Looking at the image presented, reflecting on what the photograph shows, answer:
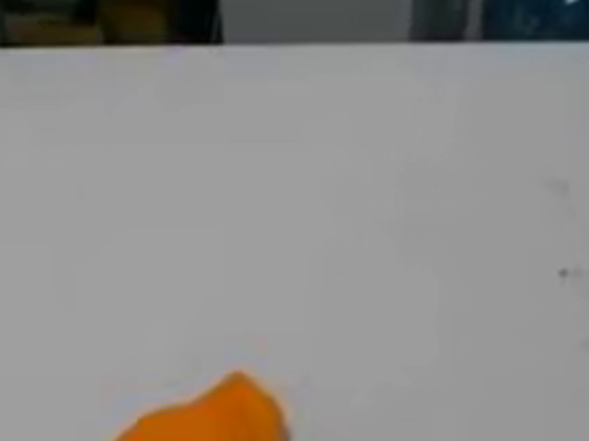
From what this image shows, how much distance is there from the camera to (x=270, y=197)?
32.1 centimetres

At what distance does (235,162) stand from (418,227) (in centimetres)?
7.5

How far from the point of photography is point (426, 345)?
265 mm

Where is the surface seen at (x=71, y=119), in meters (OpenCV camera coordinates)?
(-0.095, -0.043, 0.366)

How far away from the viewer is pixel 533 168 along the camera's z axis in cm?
33.4

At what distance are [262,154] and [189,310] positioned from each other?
88 mm

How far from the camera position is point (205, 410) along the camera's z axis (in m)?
0.232

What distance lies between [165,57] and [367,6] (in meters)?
1.065

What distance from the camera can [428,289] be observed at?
11.19 inches

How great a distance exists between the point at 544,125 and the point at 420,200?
0.221ft

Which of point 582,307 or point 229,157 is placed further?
point 229,157

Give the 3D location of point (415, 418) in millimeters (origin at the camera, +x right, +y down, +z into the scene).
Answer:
(32, 54, 245)

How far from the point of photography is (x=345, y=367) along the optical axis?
25.8cm

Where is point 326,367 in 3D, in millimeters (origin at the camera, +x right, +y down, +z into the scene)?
(8, 43, 258)

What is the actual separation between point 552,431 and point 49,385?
0.139m

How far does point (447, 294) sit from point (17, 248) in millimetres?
145

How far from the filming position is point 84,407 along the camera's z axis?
0.246 metres

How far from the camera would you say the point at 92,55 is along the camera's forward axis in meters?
0.410

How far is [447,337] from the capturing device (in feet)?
0.881
